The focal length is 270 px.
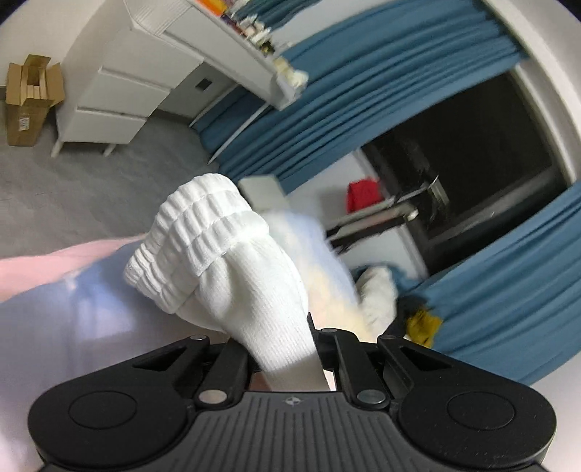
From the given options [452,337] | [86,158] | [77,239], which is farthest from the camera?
[452,337]

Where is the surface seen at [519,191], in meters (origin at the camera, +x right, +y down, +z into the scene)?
(1.680, -0.445, 1.441)

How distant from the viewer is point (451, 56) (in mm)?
1226

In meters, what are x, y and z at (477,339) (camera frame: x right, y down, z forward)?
(1.381, 0.659, 1.601)

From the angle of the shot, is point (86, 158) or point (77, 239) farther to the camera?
point (86, 158)

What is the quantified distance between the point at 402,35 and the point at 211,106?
4.765 ft

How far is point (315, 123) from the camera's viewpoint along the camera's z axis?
1653 mm

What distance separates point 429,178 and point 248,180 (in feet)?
3.129

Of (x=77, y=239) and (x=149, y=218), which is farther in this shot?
(x=149, y=218)

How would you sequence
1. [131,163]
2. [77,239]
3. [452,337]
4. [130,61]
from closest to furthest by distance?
[130,61]
[77,239]
[131,163]
[452,337]

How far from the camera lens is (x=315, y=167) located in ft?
5.649

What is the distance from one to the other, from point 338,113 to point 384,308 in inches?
48.05

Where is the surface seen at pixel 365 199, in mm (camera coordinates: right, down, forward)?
(424, -297, 1511)

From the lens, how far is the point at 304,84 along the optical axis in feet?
4.833

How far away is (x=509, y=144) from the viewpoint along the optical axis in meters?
1.389

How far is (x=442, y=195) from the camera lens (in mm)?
1681

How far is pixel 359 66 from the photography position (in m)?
1.444

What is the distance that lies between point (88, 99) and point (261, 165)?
1260mm

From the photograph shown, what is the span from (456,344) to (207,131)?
2.431 meters

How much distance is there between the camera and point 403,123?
160.6 cm

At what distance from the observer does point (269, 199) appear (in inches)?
50.06

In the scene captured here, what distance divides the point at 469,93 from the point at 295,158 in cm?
139.2

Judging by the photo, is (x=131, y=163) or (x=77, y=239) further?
(x=131, y=163)
